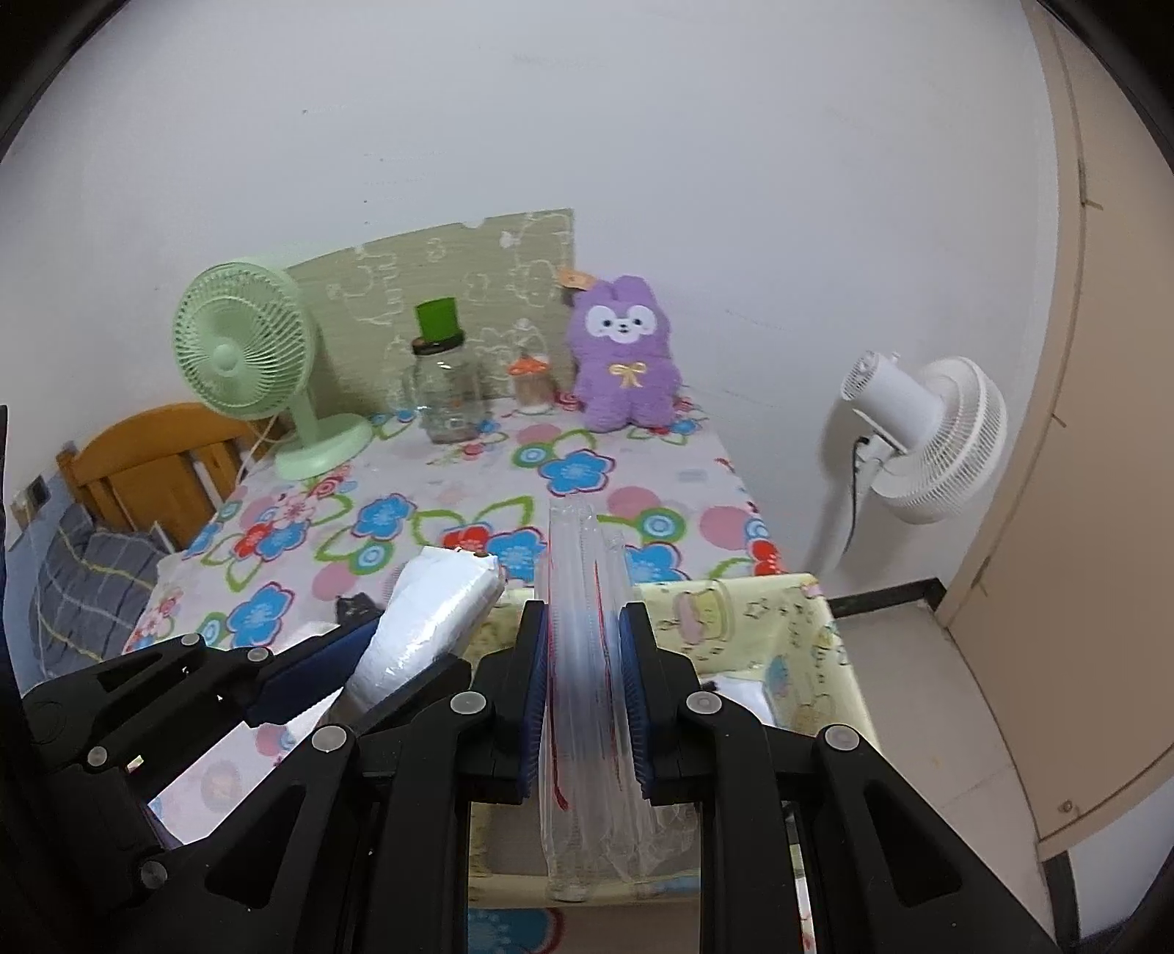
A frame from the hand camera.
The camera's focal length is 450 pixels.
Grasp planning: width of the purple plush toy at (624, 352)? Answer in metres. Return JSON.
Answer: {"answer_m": 0.130}
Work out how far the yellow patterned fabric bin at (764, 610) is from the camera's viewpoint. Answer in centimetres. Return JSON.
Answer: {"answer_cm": 23.4}
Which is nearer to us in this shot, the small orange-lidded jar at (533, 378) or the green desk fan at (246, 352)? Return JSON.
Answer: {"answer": "green desk fan"}
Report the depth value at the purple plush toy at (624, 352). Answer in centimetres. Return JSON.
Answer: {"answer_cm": 54.3}
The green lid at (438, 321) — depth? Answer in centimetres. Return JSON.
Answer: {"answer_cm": 49.6}
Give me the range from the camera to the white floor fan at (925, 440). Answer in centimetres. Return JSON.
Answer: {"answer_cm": 53.1}
